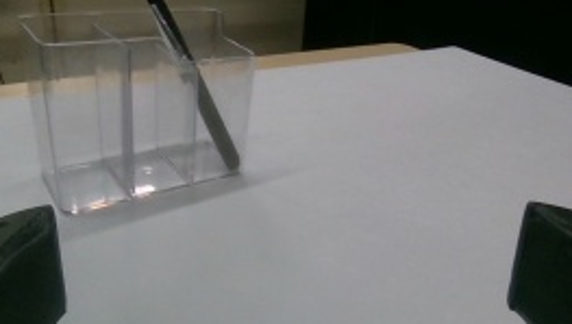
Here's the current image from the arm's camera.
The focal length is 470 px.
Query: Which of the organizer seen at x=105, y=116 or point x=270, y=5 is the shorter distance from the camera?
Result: organizer seen at x=105, y=116
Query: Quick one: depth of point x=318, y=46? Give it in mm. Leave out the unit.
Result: 1568
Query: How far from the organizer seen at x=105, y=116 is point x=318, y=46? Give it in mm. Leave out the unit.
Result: 1377
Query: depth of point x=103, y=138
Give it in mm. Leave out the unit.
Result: 255
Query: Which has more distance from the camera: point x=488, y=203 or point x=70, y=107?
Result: point x=488, y=203
